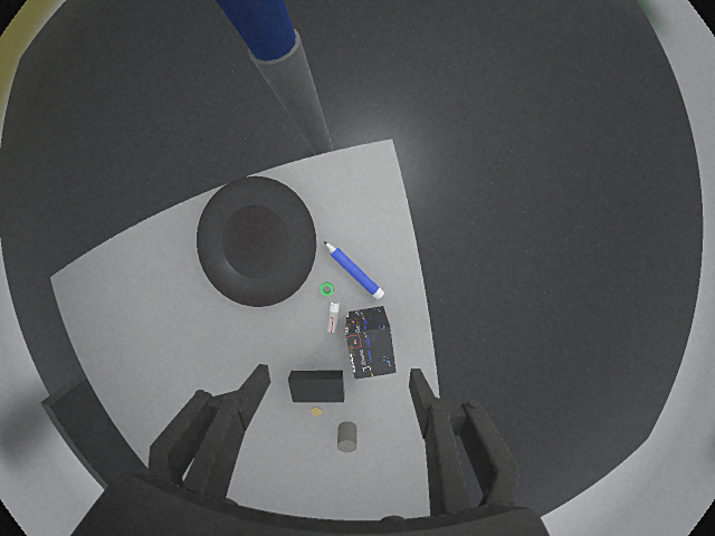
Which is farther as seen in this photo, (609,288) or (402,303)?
(609,288)

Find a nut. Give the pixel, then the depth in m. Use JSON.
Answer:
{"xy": [326, 293], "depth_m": 0.405}

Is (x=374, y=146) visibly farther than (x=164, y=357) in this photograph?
No

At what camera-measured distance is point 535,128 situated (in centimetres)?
107.8

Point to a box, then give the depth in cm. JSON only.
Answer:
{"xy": [370, 343], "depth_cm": 33.9}

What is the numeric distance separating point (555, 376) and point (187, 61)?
121.76 inches

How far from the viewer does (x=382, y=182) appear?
38.1cm

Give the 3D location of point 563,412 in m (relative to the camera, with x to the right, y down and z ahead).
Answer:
(1.683, 1.181, 1.468)

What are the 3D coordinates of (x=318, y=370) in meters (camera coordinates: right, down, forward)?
(-0.068, 0.180, 0.440)

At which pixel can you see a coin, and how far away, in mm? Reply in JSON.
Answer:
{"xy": [316, 411], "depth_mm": 456}

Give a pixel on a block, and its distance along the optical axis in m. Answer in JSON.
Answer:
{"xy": [316, 386], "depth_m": 0.412}

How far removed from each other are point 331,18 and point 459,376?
210.1 cm

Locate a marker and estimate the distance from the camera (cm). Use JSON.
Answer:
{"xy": [354, 271], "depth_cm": 39.0}

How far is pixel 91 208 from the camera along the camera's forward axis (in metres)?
1.102

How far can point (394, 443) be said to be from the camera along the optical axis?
48.1 cm

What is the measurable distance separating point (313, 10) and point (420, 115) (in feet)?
2.872

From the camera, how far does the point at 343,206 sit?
0.387 metres

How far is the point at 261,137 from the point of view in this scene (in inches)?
42.68

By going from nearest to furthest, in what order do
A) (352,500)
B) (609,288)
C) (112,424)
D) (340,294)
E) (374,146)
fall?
(374,146) → (340,294) → (352,500) → (112,424) → (609,288)

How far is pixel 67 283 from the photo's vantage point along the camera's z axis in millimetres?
401

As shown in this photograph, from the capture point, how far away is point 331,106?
1.063 meters

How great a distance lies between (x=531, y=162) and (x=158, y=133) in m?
2.042

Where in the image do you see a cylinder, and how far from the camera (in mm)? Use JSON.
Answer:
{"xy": [346, 437], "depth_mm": 419}
